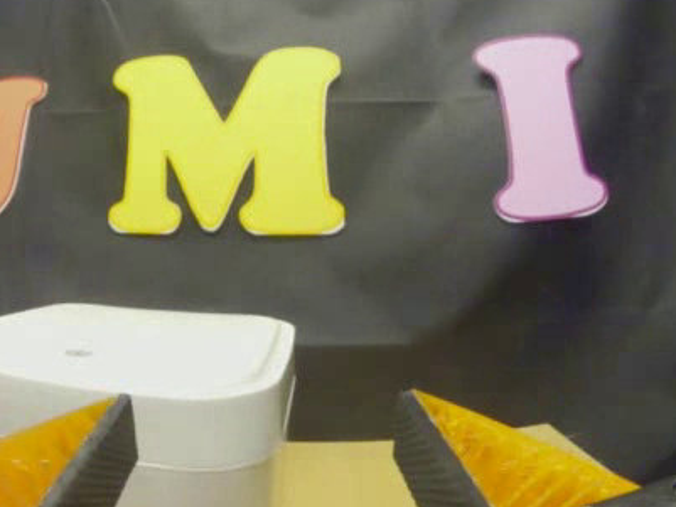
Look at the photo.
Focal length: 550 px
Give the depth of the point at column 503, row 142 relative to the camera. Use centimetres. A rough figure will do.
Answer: 70
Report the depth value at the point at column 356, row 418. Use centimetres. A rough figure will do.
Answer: 75
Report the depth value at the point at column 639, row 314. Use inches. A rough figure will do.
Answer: 28
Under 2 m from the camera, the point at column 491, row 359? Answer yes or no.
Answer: yes
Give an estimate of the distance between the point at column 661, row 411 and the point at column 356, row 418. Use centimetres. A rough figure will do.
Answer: 49
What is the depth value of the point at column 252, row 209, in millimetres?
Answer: 743
